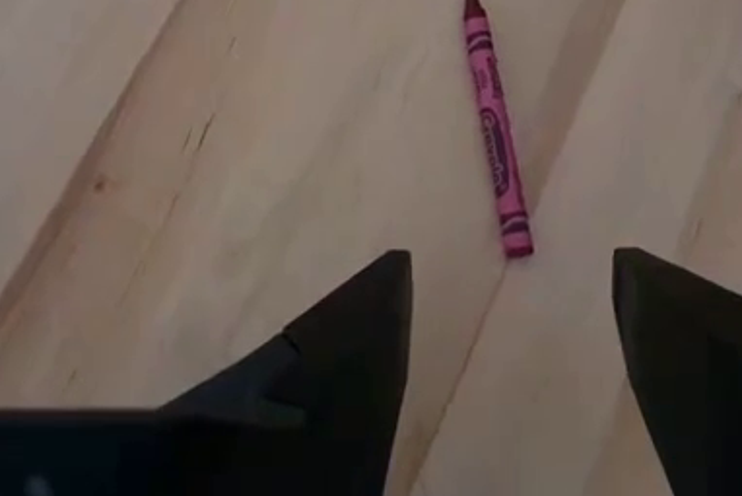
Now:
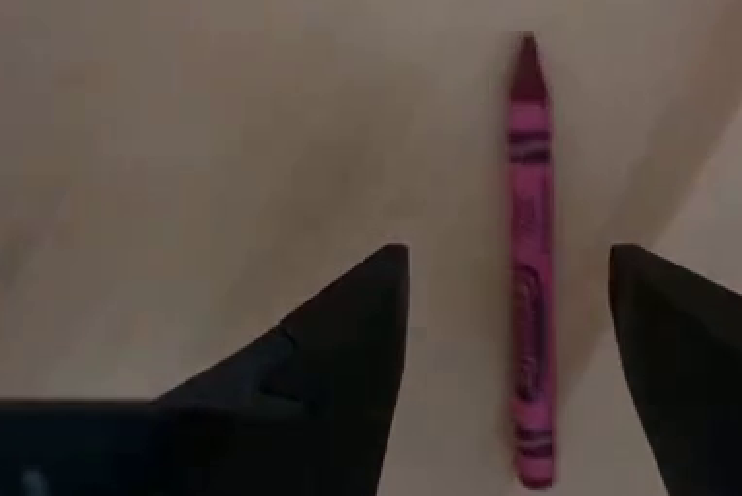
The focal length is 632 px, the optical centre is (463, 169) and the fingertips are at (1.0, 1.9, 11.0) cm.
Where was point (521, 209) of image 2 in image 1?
[478, 76]
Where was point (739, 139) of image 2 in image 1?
[624, 35]
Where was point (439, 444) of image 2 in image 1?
[450, 232]
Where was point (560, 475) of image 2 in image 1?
[539, 247]
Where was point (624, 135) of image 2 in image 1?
[543, 37]
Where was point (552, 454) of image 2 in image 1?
[528, 231]
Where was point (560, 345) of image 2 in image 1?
[518, 155]
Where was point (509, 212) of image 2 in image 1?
[475, 85]
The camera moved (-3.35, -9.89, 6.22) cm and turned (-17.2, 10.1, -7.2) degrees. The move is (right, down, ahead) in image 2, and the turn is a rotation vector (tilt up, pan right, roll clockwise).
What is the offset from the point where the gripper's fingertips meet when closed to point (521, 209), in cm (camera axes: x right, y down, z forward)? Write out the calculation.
Same point in image 1: (478, 76)
Lens distortion: small
With the camera's turn undone = (478, 76) rotated by (17.2, -10.1, 7.2) degrees = (387, -140)
Disparity in y = -140 - 209 = -349 px
Pixels from centre = -140 - 169 = -309 px
Depth = (focal length × move down - pixels from centre × move ahead) / disparity = (632 × (-9.89) - (-309) × 6.22) / (-349) = (-6250.48 - (-1921.98)) / (-349) = -4328.5 / (-349) = 12.4 cm
Right of the camera = (x - centre x) × depth / focal length = (521 - 463) × 12.4 / 632 = 1.1 cm
Down from the camera = (y - centre y) × depth / focal length = (209 - 169) × 12.4 / 632 = 0.8 cm
From the fingertips = (right, down, depth) - fingertips = (1.1, 0.8, 12.4) - (1.0, 1.9, 11.0) = (0.1, -1.1, 1.4) cm
Between the fingers? no
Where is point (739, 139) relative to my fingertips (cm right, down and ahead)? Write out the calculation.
Same point in image 1: (624, 35)
Lens distortion: small
With the camera's turn undone = (624, 35) rotated by (17.2, -10.1, 7.2) degrees = (549, -158)
Disparity in y = -158 - 139 = -297 px
Pixels from centre = -158 - 169 = -327 px
Depth = (focal length × move down - pixels from centre × move ahead) / disparity = (632 × (-9.89) - (-327) × 6.22) / (-297) = (-6250.48 - (-2033.94)) / (-297) = -4216.54 / (-297) = 14.2 cm
Right of the camera = (x - centre x) × depth / focal length = (739 - 463) × 14.2 / 632 = 6.2 cm
Down from the camera = (y - centre y) × depth / focal length = (139 - 169) × 14.2 / 632 = -0.7 cm
From the fingertips = (right, down, depth) - fingertips = (6.2, -0.7, 14.2) - (1.0, 1.9, 11.0) = (5.2, -2.6, 3.2) cm
Between the fingers? no
